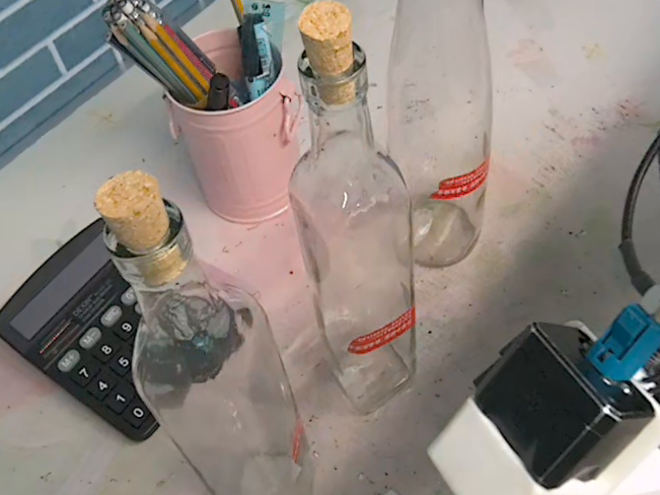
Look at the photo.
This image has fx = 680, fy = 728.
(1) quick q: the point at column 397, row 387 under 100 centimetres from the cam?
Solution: Yes.
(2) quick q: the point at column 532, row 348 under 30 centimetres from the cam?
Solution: Yes.
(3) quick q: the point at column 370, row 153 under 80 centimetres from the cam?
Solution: Yes.
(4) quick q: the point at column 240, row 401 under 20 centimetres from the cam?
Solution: No.
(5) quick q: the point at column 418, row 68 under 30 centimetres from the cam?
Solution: No.
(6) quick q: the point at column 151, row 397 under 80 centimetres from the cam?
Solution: Yes.
